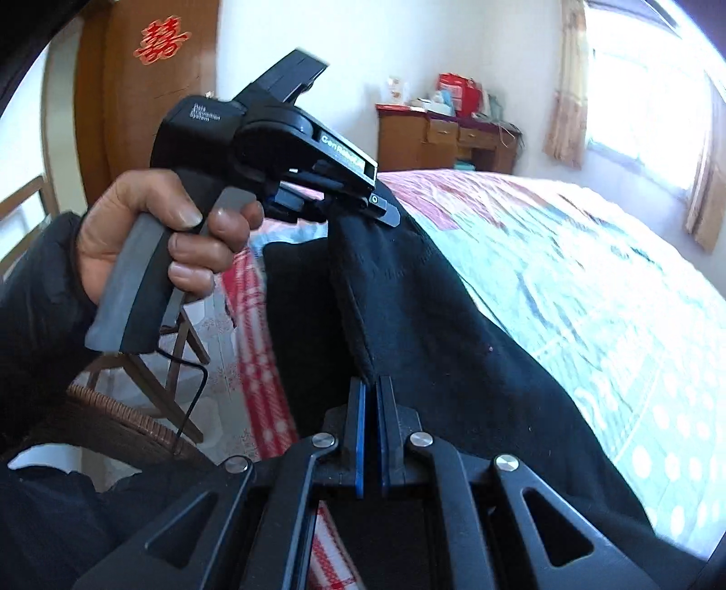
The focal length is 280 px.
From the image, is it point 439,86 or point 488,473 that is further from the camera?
point 439,86

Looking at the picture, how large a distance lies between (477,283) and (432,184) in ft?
1.02

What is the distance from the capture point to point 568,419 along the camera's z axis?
0.14 m

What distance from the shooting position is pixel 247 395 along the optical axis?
18.5 centimetres

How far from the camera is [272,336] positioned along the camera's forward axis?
0.21 metres

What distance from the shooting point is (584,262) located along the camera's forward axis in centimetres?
36.2

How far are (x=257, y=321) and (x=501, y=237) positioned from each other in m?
0.35

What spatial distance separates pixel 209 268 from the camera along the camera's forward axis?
0.418 feet

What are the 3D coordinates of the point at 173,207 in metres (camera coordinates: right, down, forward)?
(-0.090, -0.049, 0.101)

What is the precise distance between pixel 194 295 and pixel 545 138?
2.58 metres

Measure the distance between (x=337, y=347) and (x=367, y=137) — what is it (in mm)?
2217

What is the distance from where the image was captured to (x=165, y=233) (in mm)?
109

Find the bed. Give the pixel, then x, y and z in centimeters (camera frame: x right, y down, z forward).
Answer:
(567, 272), at (29.4, -5.8, 32.6)

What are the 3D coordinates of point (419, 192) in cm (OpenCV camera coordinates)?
(9.6, -21.5, 46.0)

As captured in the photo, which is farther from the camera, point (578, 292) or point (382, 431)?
point (578, 292)

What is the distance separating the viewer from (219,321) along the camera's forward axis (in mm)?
1100

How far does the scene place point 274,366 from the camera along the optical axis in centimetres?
19.2

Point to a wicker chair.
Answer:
(127, 422)

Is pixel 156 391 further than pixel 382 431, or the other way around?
pixel 156 391

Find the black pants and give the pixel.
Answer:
(431, 318)
